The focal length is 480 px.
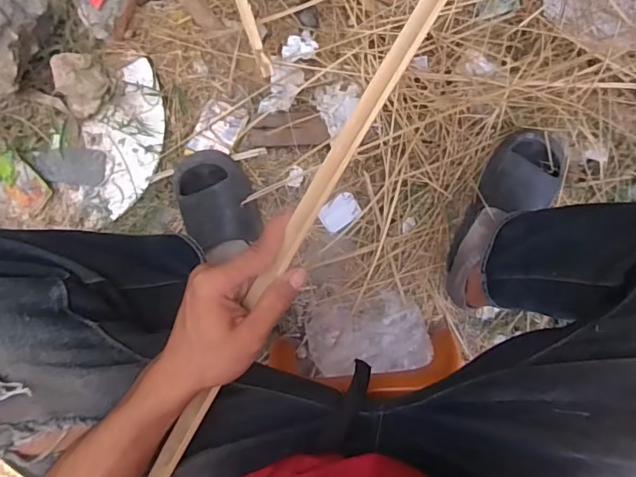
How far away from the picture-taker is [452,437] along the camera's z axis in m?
0.487

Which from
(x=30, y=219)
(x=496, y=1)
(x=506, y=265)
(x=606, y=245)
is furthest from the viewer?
(x=30, y=219)

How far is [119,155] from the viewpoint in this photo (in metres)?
0.812

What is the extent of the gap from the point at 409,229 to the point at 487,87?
0.836ft

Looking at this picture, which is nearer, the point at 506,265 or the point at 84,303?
the point at 84,303

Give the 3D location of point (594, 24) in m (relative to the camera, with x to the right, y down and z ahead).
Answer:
(0.432, -0.335, 0.705)

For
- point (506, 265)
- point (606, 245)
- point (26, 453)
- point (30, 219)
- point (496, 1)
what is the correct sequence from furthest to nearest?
point (30, 219)
point (496, 1)
point (506, 265)
point (606, 245)
point (26, 453)

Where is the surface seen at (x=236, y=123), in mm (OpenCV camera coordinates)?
(-135, -194, 802)

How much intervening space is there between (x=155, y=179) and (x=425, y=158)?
1.458 ft

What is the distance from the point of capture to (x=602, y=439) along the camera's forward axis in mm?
385

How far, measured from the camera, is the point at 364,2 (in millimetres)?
725

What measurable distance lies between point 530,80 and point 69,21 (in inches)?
28.48

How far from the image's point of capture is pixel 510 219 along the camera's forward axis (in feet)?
2.164

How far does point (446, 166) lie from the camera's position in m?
0.759

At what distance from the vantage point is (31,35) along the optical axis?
71.7 cm

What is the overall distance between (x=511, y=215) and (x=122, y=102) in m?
0.636

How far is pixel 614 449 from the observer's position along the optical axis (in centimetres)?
38.1

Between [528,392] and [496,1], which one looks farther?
[496,1]

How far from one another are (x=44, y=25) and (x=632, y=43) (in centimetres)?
89.8

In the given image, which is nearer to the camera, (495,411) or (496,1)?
(495,411)

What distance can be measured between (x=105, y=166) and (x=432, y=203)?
1.801 ft

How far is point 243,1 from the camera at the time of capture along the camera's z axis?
2.208 ft

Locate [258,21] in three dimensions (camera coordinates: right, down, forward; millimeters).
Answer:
(-93, -340, 741)
